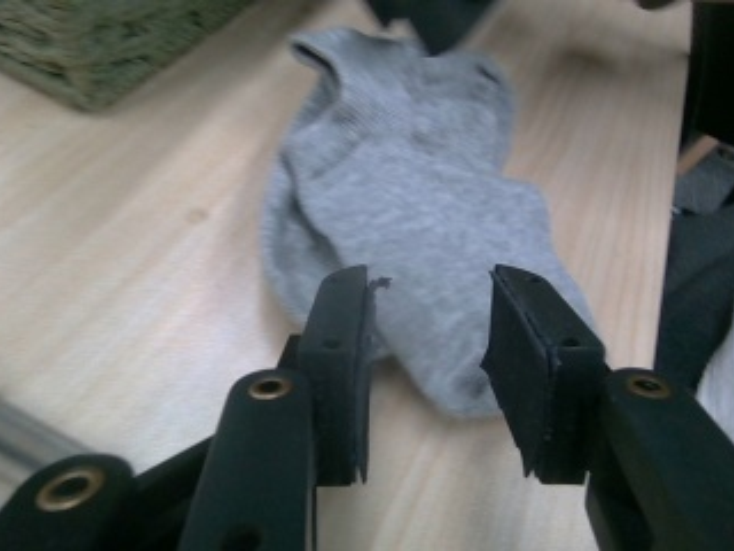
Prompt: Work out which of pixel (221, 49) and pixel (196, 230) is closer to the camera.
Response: Pixel (196, 230)

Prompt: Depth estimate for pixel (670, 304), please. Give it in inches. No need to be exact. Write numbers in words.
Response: Ten inches

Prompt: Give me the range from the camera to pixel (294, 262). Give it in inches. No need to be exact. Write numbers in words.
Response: Five inches

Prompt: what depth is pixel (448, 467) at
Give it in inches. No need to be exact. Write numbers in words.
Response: Five inches

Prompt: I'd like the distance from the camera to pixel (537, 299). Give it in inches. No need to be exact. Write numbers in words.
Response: Three inches

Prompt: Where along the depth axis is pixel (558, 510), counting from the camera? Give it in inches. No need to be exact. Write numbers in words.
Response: Five inches

